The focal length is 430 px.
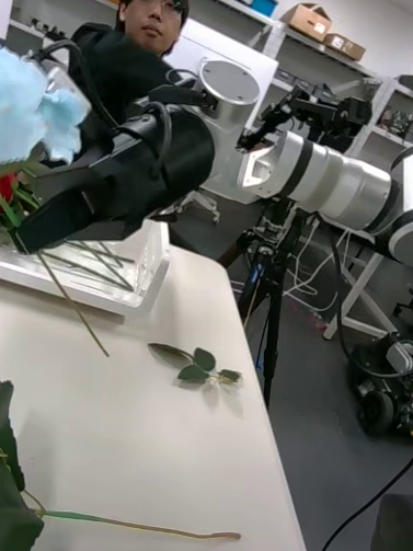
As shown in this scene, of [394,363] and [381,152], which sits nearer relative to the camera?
[394,363]

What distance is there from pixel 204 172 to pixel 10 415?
0.32 metres

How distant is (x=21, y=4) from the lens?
15.781ft

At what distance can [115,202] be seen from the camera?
13.47 inches

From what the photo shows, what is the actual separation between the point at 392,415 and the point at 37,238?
80.92 inches

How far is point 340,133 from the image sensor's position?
1095mm

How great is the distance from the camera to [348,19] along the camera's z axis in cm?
523.8

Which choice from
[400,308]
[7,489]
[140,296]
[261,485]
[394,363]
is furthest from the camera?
[400,308]

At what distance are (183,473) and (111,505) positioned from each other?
0.310ft

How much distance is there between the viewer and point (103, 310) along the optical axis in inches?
26.65

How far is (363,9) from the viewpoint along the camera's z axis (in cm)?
520.0

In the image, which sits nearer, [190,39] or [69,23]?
[190,39]

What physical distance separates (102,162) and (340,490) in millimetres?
1733

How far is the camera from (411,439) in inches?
85.86

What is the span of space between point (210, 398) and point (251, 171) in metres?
0.31

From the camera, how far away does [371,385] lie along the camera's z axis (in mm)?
2177

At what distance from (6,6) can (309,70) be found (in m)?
3.85

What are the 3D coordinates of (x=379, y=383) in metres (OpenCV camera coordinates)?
(0.861, 0.543, 2.147)

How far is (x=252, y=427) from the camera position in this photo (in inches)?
22.59

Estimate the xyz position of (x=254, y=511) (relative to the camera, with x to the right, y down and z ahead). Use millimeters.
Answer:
(52, 256, 454)

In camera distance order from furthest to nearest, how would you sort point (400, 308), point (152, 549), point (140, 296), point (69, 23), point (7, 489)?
1. point (69, 23)
2. point (400, 308)
3. point (140, 296)
4. point (152, 549)
5. point (7, 489)

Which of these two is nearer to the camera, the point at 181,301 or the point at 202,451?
the point at 202,451

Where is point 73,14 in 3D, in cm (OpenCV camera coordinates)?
(-150.2, -295.5, 489.6)
